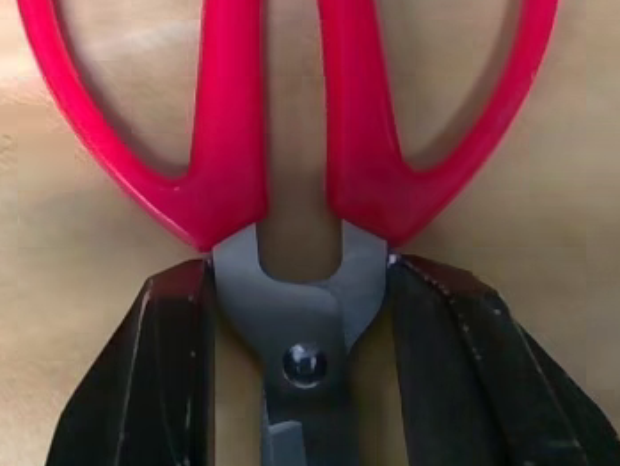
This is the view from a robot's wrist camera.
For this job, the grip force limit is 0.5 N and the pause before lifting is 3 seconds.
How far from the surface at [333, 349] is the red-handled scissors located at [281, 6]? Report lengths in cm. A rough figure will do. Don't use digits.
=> six centimetres
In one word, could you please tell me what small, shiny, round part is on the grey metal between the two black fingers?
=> Rivet
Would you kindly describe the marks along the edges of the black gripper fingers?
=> Pale scuffs and worn edges
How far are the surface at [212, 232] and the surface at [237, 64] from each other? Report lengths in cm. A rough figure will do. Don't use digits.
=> three centimetres
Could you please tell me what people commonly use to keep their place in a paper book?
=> A bookmark
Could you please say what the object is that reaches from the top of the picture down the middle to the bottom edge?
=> A pair of scissors
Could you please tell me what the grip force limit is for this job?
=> The grip force limit is 0.5 N.
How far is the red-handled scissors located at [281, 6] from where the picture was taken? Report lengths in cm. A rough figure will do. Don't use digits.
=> twelve centimetres
